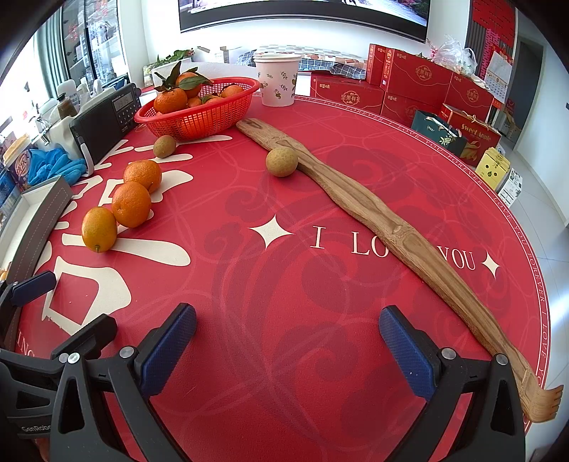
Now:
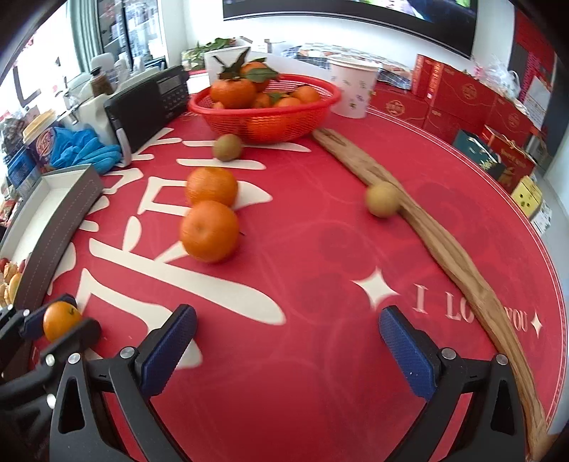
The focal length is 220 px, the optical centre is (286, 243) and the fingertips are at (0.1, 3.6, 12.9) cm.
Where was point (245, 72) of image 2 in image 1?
[178, 82]
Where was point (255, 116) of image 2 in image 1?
[183, 116]
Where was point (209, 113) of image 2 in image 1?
[148, 121]
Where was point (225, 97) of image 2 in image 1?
[161, 106]
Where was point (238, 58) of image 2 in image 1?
[172, 71]
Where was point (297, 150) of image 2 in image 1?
[221, 140]
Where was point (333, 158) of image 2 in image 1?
[251, 141]
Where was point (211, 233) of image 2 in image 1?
[127, 205]
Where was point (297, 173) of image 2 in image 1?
[218, 157]
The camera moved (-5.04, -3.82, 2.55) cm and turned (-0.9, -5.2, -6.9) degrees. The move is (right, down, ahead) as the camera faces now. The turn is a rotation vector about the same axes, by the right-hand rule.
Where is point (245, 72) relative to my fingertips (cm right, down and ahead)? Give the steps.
Match in image 1: (178, 82)
Lens distortion: too large to triangulate
Depth by eye ≈ 18.6 cm
Right of the camera ≈ -4.6 cm
Down from the camera ≈ -18.9 cm
Offset = (right, down, depth) − fingertips = (-4.6, -18.9, 18.6) − (0.1, 3.6, 12.9) = (-4.7, -22.5, 5.7) cm
Is that point where the fingertips would close? no
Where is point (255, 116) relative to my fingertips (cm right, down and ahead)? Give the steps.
Match in image 1: (183, 116)
Lens distortion: too large to triangulate
Depth by eye ≈ 16.1 cm
Right of the camera ≈ -2.6 cm
Down from the camera ≈ -10.6 cm
Offset = (right, down, depth) − fingertips = (-2.6, -10.6, 16.1) − (0.1, 3.6, 12.9) = (-2.7, -14.2, 3.2) cm
Is that point where the fingertips would close? no
